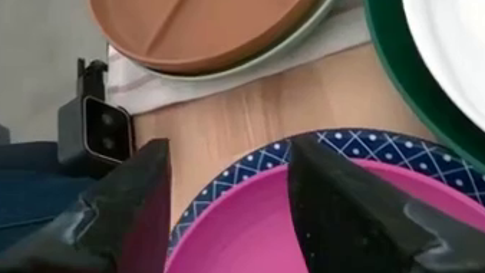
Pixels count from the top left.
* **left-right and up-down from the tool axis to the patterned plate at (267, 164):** Right by 0.032 m, down by 0.079 m
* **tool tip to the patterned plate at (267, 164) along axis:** 0.125 m
